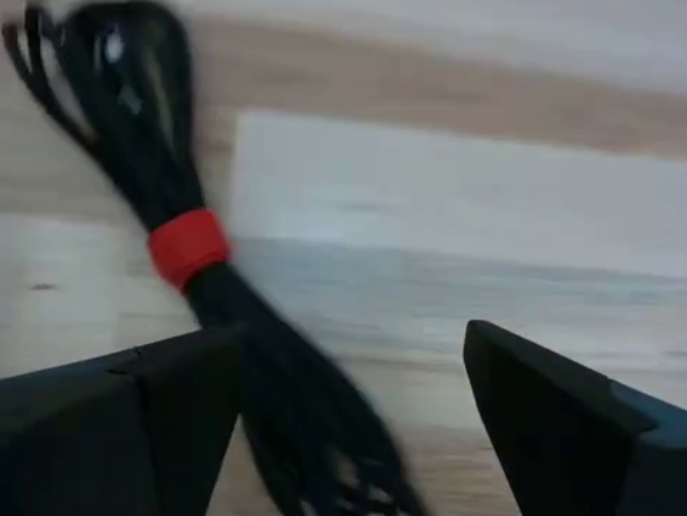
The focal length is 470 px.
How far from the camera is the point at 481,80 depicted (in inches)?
6.70

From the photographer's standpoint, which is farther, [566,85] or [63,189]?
[566,85]

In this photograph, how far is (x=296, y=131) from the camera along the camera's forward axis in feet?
0.509

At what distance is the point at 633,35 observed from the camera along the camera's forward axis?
185 mm

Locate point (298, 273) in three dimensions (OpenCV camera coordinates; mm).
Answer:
(-15, 5, 148)

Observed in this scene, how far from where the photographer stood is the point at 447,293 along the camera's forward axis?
0.156 meters

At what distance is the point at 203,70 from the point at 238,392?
0.110m

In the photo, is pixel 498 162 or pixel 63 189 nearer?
pixel 63 189

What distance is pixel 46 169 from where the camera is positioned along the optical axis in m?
0.139

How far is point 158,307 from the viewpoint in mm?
139

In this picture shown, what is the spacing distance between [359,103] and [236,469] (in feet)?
0.408

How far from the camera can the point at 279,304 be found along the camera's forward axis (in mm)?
145

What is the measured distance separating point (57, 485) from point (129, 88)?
0.123 metres

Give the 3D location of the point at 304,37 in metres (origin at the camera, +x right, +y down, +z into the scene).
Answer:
(-0.014, -0.076, 0.161)

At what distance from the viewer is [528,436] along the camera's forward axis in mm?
81

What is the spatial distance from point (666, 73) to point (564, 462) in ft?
0.577

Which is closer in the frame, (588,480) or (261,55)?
(588,480)
